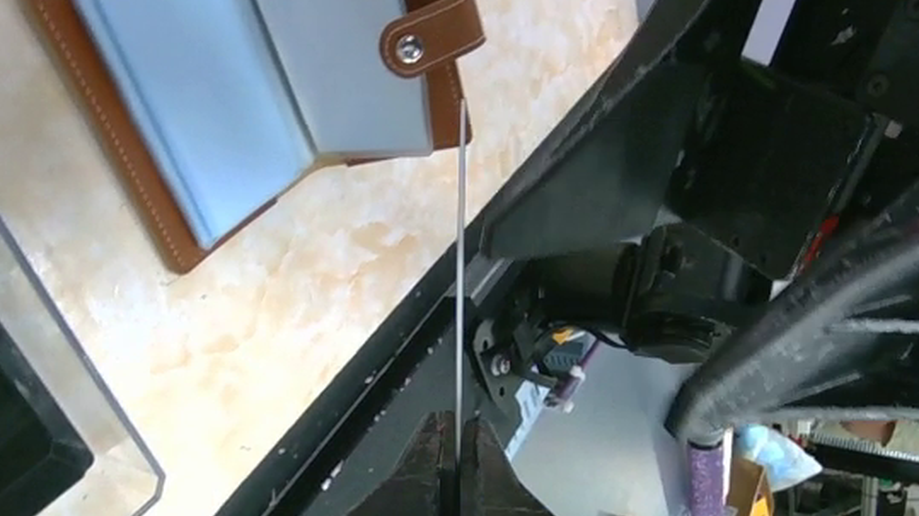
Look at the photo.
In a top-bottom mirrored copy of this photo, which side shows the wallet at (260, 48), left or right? Left.
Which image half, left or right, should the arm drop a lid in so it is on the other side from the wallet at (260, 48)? Right.
